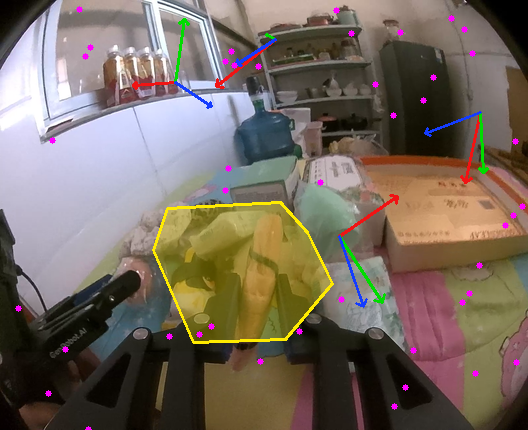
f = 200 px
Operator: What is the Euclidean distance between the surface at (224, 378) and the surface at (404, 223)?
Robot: Estimated: 9.2in.
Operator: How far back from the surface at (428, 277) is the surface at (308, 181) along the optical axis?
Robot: Around 3.0in deeper.
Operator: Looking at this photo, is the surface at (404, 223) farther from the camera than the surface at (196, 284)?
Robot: Yes
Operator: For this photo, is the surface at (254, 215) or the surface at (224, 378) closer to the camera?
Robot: The surface at (224, 378) is the nearer one.
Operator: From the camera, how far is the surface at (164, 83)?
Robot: It's about 17.6in away.
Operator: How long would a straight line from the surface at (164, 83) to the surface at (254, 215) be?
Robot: approx 22.4in
